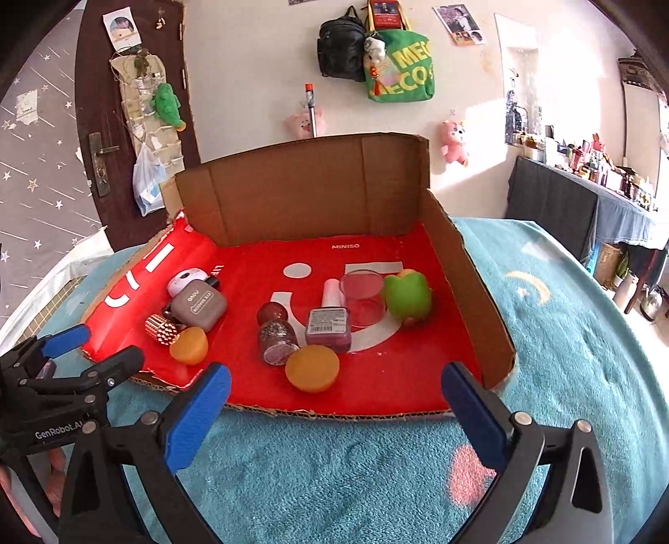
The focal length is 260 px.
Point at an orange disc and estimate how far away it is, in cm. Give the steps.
Position in the image: (312, 369)
Edges: (284, 368), (339, 368)
Apparent span = 339 − 284 = 55 px
True span ≈ 3.8 cm
Depth = focal length × true span / apparent span = 260 × 3.8 / 55 = 18.0 cm
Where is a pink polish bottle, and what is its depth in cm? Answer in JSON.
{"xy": [328, 327], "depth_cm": 19.2}
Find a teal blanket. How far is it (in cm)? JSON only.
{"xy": [266, 480], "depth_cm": 12.3}
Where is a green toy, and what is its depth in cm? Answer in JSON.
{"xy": [166, 103], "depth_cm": 72.1}
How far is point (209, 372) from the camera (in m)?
0.095
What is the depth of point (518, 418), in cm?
6.1
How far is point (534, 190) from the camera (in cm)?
97.3
